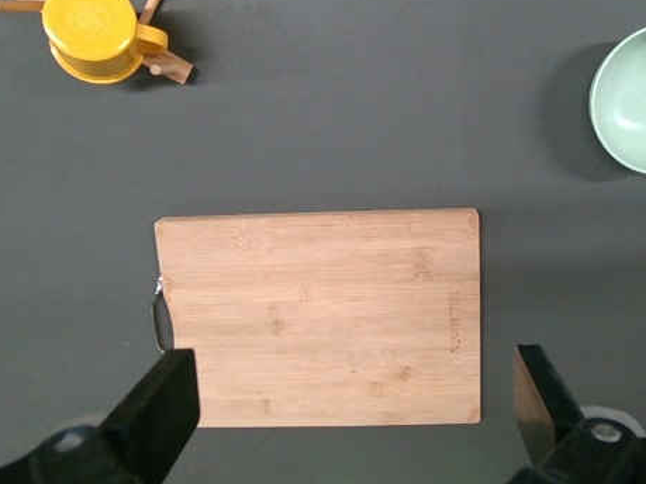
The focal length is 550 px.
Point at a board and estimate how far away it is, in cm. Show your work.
Position in the image: (321, 318)
Edges: (172, 324), (479, 315)
Size in pixels = √((479 - 172)² + (324 - 315)²) = 307 px
Actual size ≈ 32.4 cm
Depth = focal length · actual size / size in pixels = 550 · 32.4 / 307 = 58.0 cm
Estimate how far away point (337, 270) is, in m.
0.559
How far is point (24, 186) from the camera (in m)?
0.566
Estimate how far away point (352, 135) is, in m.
0.547
